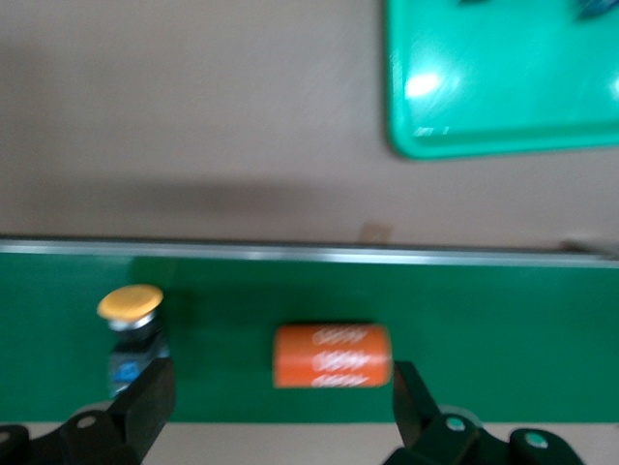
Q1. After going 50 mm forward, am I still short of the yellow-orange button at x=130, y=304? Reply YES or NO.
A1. YES.

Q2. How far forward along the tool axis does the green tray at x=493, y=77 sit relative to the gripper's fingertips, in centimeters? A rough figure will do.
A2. 18 cm forward.

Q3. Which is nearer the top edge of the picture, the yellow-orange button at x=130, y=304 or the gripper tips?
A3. The yellow-orange button at x=130, y=304 is closer to the top edge than the gripper tips.

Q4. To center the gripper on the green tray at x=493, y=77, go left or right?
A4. That's right.

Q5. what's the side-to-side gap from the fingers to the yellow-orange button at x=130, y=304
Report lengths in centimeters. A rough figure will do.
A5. From here, 12 cm to the left.

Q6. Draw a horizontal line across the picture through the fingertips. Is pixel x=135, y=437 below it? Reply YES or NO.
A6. YES.

